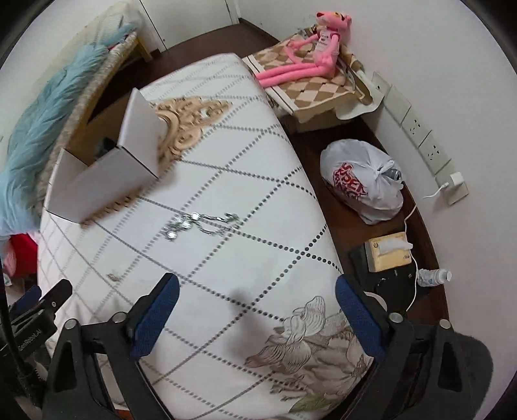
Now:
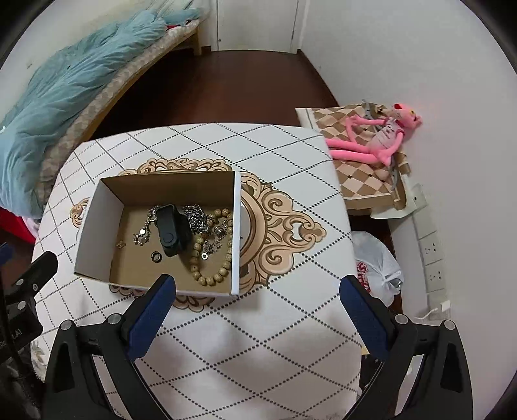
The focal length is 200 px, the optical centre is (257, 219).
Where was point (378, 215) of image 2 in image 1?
[348, 115]
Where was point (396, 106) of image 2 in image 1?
[318, 14]
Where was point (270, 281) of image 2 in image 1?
[183, 155]
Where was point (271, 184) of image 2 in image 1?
[184, 97]
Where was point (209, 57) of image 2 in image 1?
[161, 59]
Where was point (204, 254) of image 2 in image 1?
hidden
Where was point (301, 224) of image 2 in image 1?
[208, 107]
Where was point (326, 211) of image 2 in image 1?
[232, 92]
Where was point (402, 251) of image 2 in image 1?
[392, 145]
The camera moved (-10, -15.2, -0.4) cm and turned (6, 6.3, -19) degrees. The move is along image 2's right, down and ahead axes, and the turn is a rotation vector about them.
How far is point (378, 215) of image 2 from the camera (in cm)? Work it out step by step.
Match in image 1: (348, 115)
Lens distortion: too large to triangulate
Estimated depth ≈ 56.0 cm
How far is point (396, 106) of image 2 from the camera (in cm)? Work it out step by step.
Match in image 1: (318, 14)
Lens distortion: too large to triangulate
Estimated depth ≈ 44.5 cm
